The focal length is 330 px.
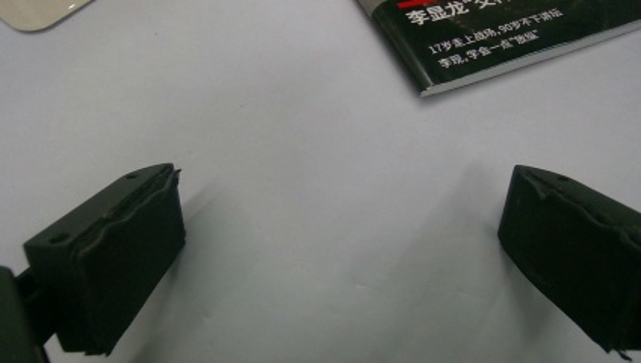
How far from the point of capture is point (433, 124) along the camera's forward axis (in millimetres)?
113

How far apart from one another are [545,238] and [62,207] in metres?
0.130

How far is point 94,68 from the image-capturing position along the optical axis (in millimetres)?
120

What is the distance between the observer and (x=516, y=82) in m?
0.121

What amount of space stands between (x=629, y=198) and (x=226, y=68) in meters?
0.142

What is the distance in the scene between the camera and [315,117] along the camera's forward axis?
0.113m

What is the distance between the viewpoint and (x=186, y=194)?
101 mm

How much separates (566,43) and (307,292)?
5.07 inches

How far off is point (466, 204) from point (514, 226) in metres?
0.020

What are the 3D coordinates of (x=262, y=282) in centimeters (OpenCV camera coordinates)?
(-1.6, 2.8, 9.1)

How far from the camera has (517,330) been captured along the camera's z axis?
0.288ft

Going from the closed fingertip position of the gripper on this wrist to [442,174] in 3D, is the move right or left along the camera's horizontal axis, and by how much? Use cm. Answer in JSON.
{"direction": "right", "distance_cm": 2.9}

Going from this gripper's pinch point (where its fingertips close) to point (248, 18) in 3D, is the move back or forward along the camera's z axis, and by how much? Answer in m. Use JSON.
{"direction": "forward", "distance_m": 0.020}

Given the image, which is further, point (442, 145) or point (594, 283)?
point (442, 145)

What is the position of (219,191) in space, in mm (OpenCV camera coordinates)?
(-31, 3, 101)

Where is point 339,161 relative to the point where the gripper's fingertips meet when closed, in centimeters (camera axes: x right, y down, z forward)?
(-0.4, -0.9, -0.5)

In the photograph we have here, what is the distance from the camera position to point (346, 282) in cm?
9.2

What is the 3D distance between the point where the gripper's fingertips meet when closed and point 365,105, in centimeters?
3.0

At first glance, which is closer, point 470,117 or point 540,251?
point 540,251

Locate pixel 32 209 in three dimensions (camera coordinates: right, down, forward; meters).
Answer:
(-0.087, 0.008, 0.098)

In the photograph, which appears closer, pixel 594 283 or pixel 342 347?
pixel 594 283

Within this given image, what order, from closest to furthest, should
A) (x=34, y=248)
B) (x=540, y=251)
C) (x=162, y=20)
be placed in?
(x=34, y=248), (x=540, y=251), (x=162, y=20)

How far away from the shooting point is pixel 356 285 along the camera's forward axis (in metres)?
0.091

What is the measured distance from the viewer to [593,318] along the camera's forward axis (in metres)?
0.061

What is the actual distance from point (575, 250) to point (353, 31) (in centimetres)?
10.5

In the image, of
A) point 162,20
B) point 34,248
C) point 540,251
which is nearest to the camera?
point 34,248

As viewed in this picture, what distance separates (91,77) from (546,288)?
0.153 m
